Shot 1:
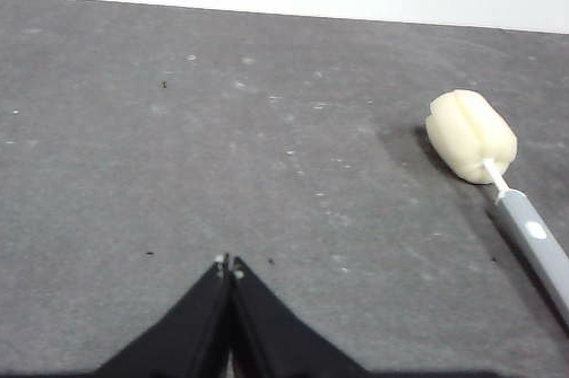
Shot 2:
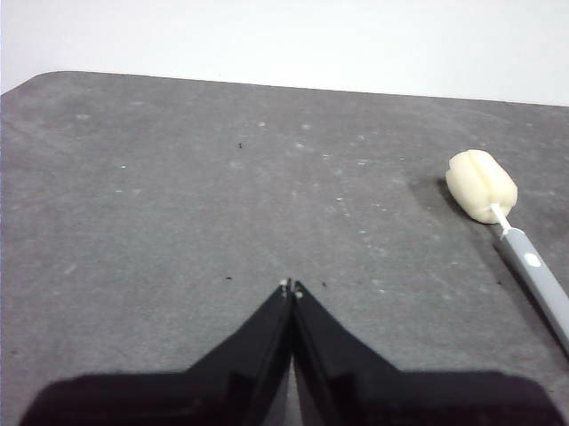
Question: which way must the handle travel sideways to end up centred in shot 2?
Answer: Left.

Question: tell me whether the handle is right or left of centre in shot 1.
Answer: Right.

